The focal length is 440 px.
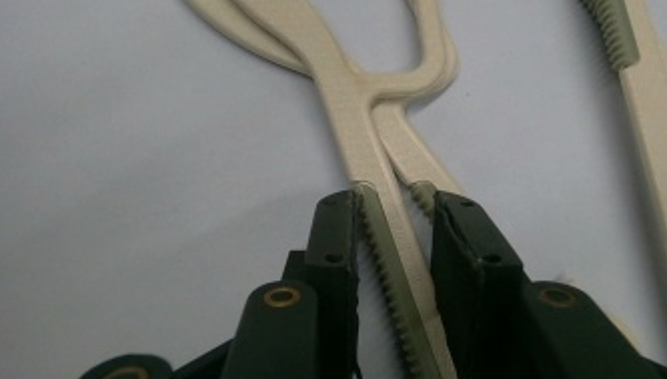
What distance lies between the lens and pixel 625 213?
96 mm

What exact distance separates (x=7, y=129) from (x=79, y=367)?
0.189 feet

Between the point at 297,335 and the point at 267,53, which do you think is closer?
the point at 297,335

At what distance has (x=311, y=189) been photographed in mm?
98

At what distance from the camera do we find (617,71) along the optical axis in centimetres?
10.4

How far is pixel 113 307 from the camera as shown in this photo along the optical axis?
3.59 inches

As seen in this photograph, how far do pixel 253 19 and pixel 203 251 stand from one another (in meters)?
0.058

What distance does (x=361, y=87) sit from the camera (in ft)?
0.335

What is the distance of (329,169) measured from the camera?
0.099m

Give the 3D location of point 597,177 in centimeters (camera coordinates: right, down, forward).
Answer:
(6.2, -0.3, 9.9)

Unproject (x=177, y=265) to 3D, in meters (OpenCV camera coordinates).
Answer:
(-0.033, 0.016, 0.094)

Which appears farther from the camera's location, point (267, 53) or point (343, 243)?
point (267, 53)

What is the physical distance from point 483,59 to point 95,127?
9.5cm

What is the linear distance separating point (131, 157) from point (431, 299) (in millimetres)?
74

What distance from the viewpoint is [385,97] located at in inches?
4.04

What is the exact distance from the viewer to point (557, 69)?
0.107 m

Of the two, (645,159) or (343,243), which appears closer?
(343,243)

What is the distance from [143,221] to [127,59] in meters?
0.042

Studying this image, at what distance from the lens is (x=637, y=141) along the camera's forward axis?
9.9 centimetres

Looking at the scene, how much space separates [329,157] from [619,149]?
0.227 feet

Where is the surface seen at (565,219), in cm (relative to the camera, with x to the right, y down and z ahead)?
(5.3, 0.7, 9.6)
